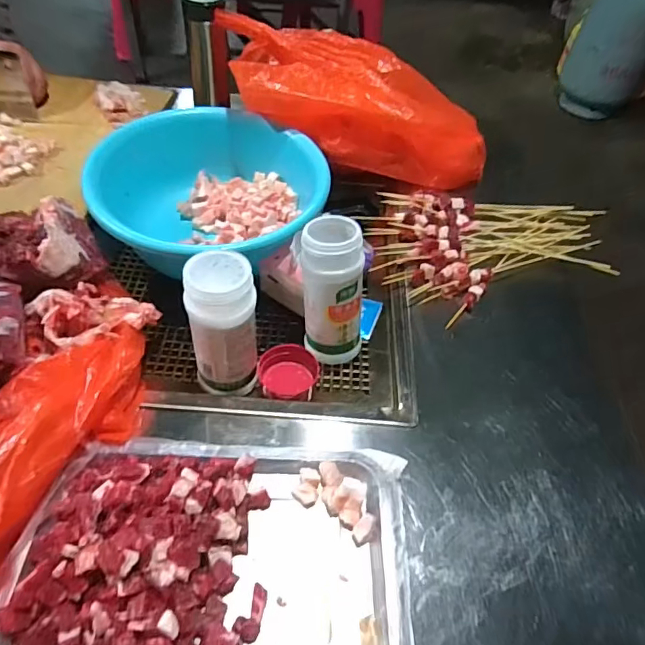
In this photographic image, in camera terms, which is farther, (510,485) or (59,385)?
(510,485)

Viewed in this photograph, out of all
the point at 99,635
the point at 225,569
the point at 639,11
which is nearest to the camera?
the point at 99,635

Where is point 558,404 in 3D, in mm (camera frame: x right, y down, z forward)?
(255, 89, 528)

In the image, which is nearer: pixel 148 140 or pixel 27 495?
pixel 27 495

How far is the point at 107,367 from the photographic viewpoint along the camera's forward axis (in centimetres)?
45.2

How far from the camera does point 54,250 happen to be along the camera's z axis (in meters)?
0.498

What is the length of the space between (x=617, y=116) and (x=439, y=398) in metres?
2.108

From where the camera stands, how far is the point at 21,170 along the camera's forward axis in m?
0.674

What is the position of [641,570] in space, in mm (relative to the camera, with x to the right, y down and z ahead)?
(278, 217, 426)

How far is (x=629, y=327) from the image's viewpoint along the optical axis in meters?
1.892

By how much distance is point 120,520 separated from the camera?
1.240 ft

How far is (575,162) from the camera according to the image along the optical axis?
224.9 cm

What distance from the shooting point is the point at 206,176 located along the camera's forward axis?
28.49 inches

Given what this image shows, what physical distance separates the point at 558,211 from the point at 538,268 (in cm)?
12.8

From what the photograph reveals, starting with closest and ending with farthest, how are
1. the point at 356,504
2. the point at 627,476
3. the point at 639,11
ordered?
1. the point at 356,504
2. the point at 627,476
3. the point at 639,11

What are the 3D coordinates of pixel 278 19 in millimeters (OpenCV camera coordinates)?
(-195, -1331, 2149)

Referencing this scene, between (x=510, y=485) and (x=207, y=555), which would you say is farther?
(x=510, y=485)

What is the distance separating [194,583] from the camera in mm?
371

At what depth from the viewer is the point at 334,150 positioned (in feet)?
2.261

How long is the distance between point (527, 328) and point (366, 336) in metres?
0.196

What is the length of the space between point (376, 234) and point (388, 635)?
1.576ft

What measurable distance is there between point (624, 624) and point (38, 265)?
0.621 meters

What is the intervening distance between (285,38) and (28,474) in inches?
24.88
